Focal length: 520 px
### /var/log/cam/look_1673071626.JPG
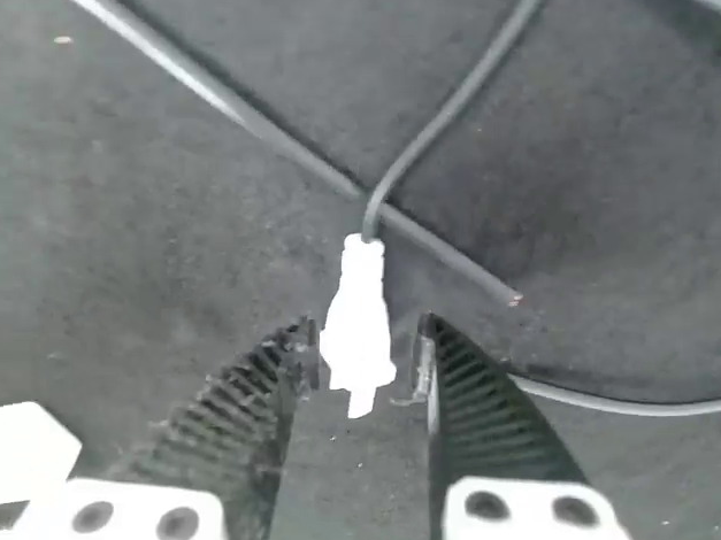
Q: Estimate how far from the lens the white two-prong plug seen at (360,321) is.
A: 135 mm.
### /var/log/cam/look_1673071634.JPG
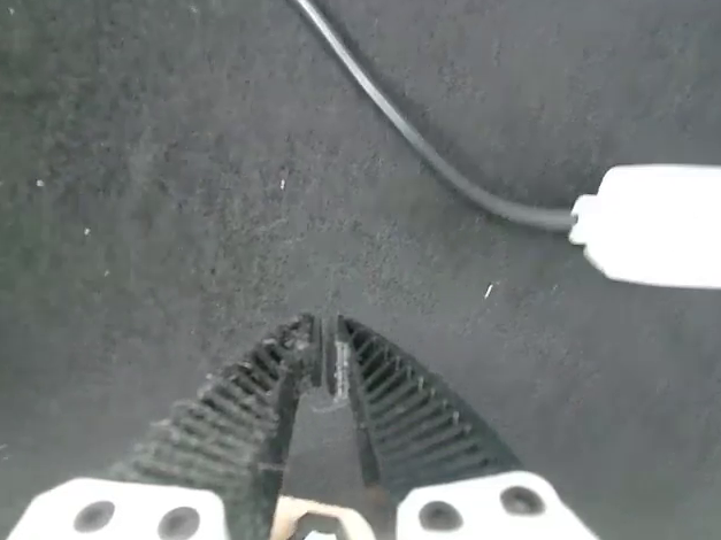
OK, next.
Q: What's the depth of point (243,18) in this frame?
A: 144 mm.
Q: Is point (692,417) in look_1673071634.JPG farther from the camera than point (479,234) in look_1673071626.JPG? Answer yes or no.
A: Yes.
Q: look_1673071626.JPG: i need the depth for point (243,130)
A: 126 mm.
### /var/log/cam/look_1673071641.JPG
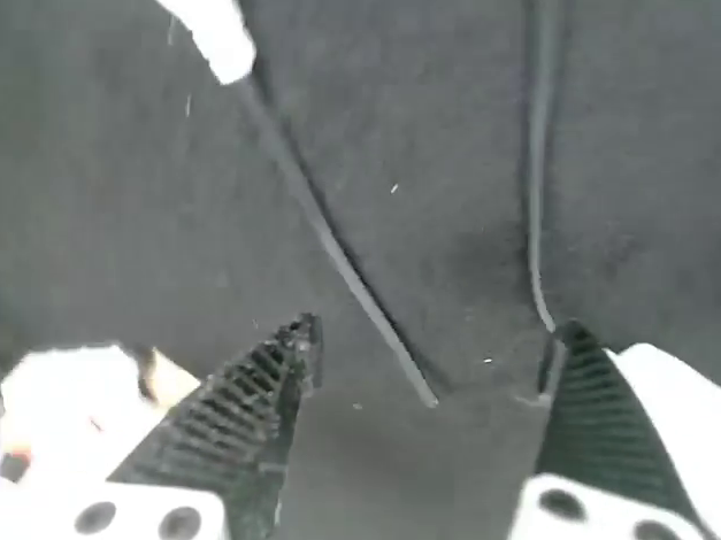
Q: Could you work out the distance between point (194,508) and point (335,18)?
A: 115 mm.
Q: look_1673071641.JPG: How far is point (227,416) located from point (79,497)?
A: 26 mm.
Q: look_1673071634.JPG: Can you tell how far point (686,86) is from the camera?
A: 145 mm.
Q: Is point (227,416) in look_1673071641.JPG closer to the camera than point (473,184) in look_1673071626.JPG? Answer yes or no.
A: Yes.
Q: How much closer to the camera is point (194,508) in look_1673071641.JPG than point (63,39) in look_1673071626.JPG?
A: 41 mm.
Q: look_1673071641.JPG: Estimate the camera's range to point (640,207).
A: 143 mm.
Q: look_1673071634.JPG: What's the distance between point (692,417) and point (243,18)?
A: 198 mm.
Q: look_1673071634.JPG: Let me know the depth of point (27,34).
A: 150 mm.
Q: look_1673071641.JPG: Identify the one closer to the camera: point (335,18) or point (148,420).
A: Point (335,18).
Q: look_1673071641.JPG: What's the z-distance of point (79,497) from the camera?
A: 76 mm.
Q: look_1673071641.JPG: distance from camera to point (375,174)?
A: 154 mm.
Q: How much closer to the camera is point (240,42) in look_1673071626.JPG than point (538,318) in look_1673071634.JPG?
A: 56 mm.
